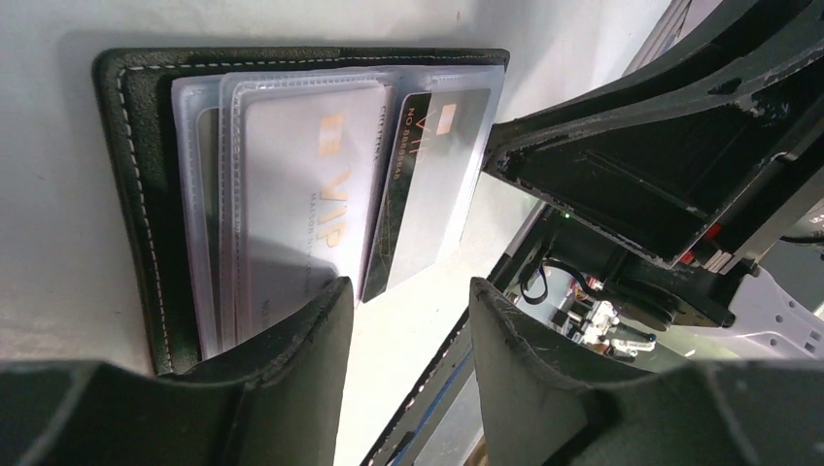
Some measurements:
Q1. Wedging a spacer between the pale VIP credit card at (301, 194) and the black wallet at (136, 194), should it be placed just left or right of the pale VIP credit card at (301, 194) in the image?
A. right B. left
A1. B

Q2. If the pale VIP credit card at (301, 194) and the black wallet at (136, 194) swapped places, would the pale VIP credit card at (301, 194) end up farther right in the picture?
A. no B. yes
A2. A

